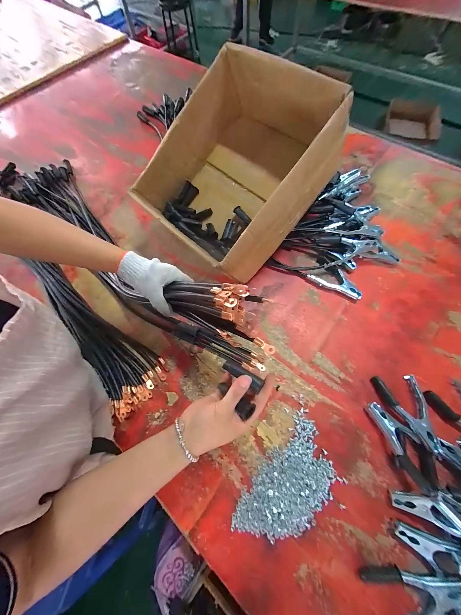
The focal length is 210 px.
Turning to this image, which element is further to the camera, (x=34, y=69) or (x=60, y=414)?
(x=34, y=69)

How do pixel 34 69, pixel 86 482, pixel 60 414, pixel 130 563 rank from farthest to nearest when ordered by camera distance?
pixel 34 69
pixel 130 563
pixel 86 482
pixel 60 414

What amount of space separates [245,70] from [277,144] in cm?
17.9

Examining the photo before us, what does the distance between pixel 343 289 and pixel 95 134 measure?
110.5 centimetres

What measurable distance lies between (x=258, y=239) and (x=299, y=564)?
606 mm

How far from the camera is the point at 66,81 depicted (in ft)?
3.73

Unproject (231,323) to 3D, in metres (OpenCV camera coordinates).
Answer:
(0.002, 0.025, 0.339)

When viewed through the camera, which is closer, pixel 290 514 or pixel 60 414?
pixel 60 414

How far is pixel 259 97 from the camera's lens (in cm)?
52.8

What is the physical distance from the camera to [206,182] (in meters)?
0.62

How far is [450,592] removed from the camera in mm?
325

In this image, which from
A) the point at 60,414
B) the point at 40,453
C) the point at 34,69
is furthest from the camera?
the point at 34,69

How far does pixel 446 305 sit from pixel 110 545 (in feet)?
4.60

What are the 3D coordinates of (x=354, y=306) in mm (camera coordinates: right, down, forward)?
(316, -3, 538)

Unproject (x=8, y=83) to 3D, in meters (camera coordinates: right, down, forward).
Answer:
(-1.144, -1.152, 1.088)

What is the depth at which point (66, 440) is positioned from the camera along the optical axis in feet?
0.77

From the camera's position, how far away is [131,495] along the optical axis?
0.803 feet

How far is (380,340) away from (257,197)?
481 millimetres

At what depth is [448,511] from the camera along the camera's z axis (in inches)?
13.20

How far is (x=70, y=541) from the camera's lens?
0.23m

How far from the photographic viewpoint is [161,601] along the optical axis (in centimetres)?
58.0

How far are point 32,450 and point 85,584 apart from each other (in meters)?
0.77

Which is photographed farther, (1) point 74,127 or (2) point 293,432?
(1) point 74,127
